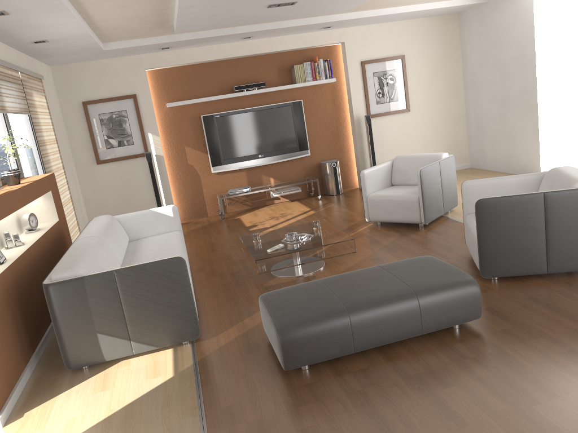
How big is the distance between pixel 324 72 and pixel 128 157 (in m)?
3.22

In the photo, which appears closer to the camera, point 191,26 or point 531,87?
point 191,26

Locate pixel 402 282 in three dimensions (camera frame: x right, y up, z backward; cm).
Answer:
(71, -41, -311)

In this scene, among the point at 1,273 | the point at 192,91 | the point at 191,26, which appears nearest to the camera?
the point at 1,273

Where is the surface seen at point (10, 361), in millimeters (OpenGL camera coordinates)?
(-1778, -924, -3195)

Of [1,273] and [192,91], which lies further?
[192,91]

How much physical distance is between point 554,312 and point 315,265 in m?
2.13

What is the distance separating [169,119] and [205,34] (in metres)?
1.57

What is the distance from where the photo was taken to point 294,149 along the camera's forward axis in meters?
7.94

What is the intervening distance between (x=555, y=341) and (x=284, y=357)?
5.03ft

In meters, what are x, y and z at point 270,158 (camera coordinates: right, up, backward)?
(-0.30, 0.91, -7.89)

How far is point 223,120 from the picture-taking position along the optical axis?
7607 millimetres

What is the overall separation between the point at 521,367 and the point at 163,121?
6171 mm

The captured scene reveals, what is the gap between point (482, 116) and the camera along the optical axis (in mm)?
7936

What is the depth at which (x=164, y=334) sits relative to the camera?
11.2 ft

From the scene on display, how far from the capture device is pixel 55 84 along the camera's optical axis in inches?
269

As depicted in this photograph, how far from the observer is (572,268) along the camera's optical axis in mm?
3585

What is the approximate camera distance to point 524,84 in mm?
6888

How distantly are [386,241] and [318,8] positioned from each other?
273cm

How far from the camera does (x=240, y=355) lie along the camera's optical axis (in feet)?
10.7

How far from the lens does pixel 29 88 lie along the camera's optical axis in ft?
17.6

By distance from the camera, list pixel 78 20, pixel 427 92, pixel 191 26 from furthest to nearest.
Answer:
pixel 427 92, pixel 191 26, pixel 78 20

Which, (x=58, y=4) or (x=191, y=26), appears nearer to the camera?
(x=58, y=4)
